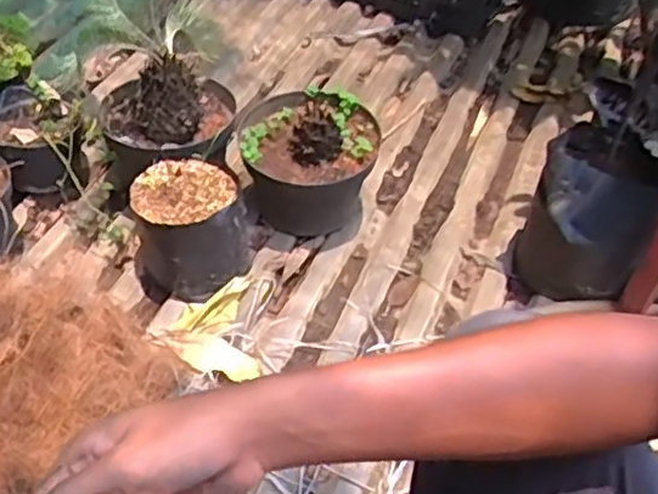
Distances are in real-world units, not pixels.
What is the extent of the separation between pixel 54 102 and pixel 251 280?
17.60 inches

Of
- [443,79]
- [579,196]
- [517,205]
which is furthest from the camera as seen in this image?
[443,79]

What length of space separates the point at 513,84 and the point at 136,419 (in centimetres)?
126.3

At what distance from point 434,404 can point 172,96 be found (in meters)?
0.785

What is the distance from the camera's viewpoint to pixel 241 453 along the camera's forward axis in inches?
15.09

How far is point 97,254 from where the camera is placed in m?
1.110

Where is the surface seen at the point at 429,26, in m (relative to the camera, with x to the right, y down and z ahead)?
(0.209, -0.461, 1.582)

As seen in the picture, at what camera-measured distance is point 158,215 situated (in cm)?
98.6

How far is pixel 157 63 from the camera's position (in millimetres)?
1070

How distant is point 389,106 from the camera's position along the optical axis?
1.443 metres

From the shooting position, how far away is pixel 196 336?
3.327ft

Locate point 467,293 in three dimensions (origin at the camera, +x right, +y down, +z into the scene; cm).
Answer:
(20.2, 6.9, 112.6)

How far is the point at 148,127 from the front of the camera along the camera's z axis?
110.1 centimetres

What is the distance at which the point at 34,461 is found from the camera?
0.826 m

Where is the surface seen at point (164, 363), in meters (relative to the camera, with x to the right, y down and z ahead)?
(-0.213, 0.151, 0.959)

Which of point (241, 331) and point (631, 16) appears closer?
point (241, 331)

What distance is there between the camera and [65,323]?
3.054 feet

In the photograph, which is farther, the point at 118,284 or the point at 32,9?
the point at 32,9

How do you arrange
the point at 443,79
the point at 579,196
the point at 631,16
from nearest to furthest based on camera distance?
the point at 579,196 < the point at 443,79 < the point at 631,16

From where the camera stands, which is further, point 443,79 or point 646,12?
point 646,12

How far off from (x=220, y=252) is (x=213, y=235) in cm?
3.4

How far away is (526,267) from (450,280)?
0.359 ft

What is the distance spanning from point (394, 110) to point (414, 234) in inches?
13.77
